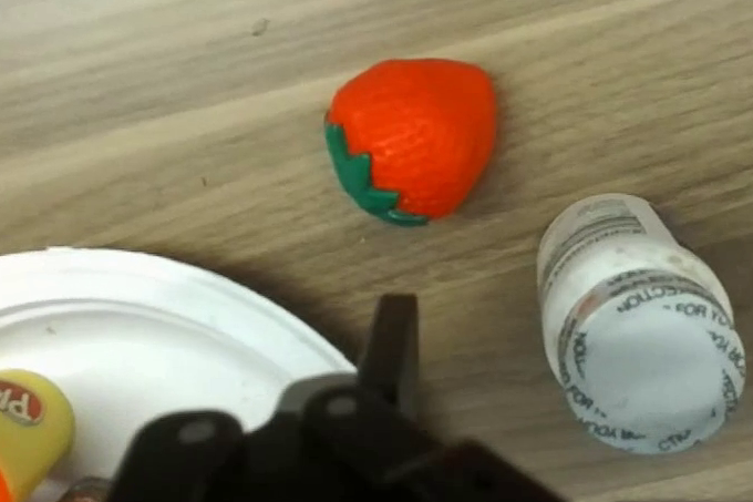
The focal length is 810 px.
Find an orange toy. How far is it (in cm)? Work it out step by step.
Location: (426, 132)
Edges: (327, 142), (496, 142)
Apparent size = 496 - 327 = 169 px
Actual size ≈ 4.6 cm
Distance = focal length · actual size / apparent size = 810 · 4.6 / 169 = 22.0 cm
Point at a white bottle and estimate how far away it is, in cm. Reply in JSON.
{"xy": [648, 354], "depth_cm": 17.4}
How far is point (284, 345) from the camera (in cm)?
24.4
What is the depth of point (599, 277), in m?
0.19
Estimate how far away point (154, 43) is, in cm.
24.6
